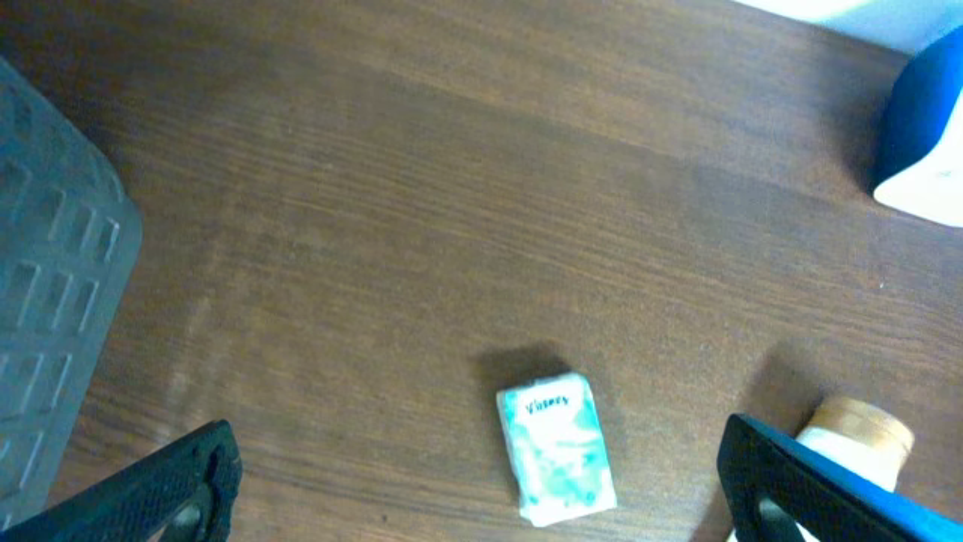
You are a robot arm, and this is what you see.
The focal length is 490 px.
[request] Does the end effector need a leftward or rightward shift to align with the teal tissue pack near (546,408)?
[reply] Relative to the end effector, the teal tissue pack near (546,408) falls on the right.
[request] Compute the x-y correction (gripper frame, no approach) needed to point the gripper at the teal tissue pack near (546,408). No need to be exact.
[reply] To line the gripper up with the teal tissue pack near (546,408) in its own frame, it should move 4 cm to the right and 12 cm down.
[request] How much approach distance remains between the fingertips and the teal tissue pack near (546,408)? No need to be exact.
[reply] The along-axis distance from the fingertips to the teal tissue pack near (546,408) works out to 15 cm.
